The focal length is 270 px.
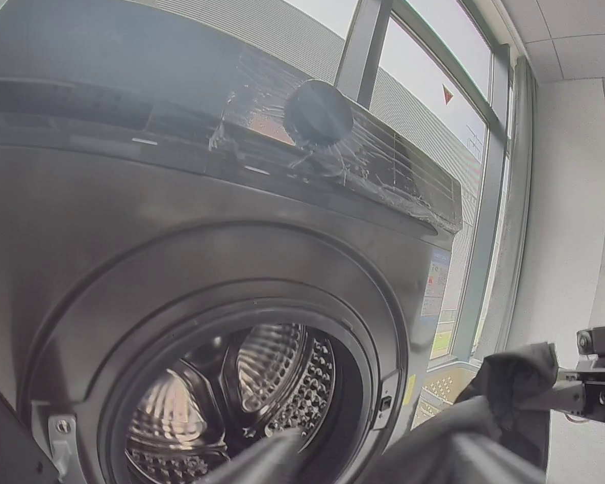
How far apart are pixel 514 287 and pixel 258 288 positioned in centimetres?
227.0

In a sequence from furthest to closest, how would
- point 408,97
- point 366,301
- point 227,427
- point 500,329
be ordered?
point 500,329 > point 408,97 > point 227,427 > point 366,301

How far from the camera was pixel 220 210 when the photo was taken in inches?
8.05

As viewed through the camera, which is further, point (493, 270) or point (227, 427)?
point (493, 270)

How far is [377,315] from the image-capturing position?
313 millimetres

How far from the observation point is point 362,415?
1.017 ft

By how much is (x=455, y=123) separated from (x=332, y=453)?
6.141 ft

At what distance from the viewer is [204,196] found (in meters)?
0.197

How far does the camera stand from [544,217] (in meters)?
1.640

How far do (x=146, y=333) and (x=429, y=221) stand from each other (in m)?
0.343

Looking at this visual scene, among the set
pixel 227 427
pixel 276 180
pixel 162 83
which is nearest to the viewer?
pixel 162 83

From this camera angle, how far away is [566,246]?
4.795ft

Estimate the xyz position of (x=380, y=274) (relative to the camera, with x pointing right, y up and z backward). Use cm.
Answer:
(9.1, -3.7, -30.1)

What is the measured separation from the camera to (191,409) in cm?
46.8

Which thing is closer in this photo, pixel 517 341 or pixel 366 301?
pixel 366 301

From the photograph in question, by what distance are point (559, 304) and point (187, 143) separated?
8.142 feet

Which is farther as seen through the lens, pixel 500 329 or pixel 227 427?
pixel 500 329

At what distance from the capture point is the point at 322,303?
269 millimetres

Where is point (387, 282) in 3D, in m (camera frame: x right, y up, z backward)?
(0.103, -0.049, -0.310)

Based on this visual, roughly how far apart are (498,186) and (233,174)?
85.58 inches

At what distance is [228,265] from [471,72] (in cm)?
221.5

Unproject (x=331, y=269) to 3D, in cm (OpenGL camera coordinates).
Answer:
(2.9, -2.7, -27.0)

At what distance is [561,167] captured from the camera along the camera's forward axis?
5.154ft
